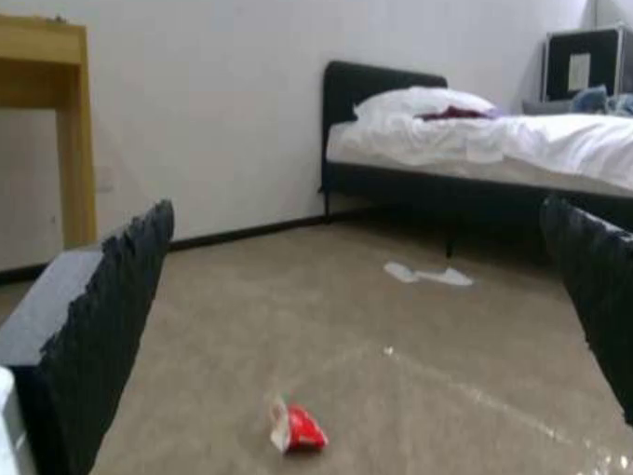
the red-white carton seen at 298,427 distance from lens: 1.01 m.
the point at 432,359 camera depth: 1.38 m.
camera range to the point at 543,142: 1.96 m.
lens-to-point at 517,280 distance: 2.04 m.
